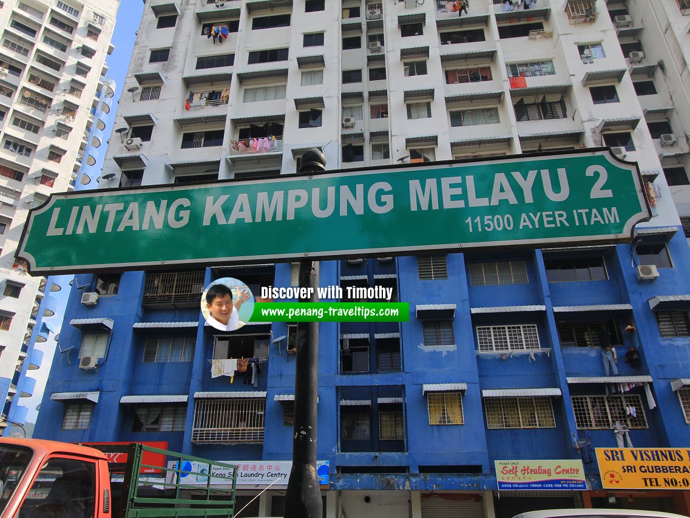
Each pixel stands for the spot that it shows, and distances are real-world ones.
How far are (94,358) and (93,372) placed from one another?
28.0 inches

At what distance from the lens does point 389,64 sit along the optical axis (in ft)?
99.5

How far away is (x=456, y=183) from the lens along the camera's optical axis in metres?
2.59

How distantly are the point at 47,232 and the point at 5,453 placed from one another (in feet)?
6.86

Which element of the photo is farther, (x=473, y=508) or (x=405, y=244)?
(x=473, y=508)

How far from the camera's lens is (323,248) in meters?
2.43

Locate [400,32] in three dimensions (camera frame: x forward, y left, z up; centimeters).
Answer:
(3176, -362, 1476)

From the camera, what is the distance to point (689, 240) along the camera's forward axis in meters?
27.6

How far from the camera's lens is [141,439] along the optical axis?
2238 cm

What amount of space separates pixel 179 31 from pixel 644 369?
33.5 m

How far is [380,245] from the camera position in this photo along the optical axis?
241 centimetres

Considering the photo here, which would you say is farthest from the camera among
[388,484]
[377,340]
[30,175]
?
[30,175]

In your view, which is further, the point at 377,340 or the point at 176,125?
the point at 176,125

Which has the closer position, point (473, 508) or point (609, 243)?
point (609, 243)

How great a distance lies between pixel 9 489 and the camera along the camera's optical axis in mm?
3381

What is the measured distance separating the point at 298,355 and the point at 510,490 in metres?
19.1

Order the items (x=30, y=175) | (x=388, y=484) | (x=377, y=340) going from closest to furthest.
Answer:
(x=388, y=484) < (x=377, y=340) < (x=30, y=175)

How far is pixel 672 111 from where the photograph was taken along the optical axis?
30.7 metres

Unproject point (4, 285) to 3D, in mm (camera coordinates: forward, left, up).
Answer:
(38989, 27995, -2195)

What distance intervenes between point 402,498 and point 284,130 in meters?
20.3

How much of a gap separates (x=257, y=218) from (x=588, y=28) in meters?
34.5

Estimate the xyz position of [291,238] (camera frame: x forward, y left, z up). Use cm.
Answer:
(250, 28, 11)

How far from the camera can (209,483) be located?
5604 millimetres
